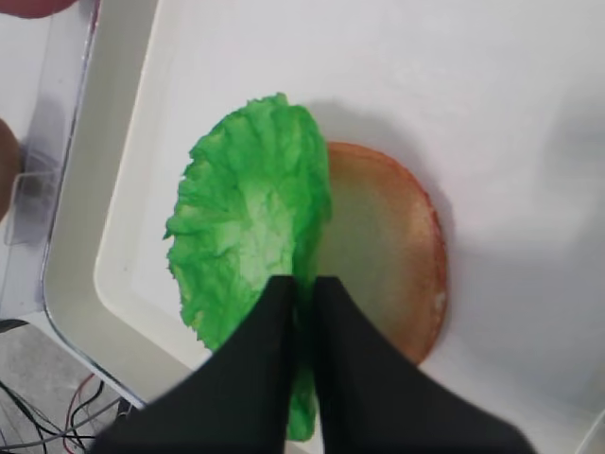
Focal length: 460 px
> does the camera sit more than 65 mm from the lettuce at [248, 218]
Yes
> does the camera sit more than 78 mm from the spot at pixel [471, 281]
Yes
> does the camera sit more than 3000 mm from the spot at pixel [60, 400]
No
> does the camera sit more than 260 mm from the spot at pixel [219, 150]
No
